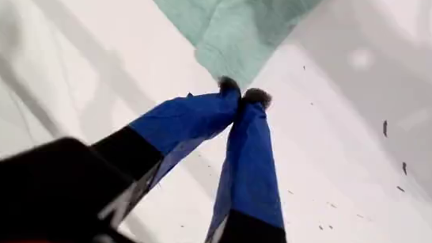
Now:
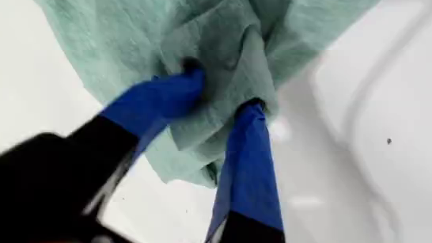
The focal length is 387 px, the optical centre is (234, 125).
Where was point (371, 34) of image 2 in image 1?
out of view
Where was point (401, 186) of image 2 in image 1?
out of view
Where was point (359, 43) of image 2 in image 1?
out of view
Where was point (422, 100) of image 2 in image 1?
out of view
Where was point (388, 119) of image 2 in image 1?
out of view
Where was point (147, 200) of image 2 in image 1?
[269, 74]
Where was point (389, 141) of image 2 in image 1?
out of view
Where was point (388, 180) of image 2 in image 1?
out of view
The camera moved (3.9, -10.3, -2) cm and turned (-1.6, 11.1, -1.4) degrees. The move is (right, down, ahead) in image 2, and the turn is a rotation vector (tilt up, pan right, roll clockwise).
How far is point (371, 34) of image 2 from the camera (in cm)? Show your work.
In image 1: out of view, so can't triangulate
Depth ≈ 18.2 cm
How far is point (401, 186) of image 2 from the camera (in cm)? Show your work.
In image 1: out of view, so can't triangulate
Depth ≈ 21.4 cm
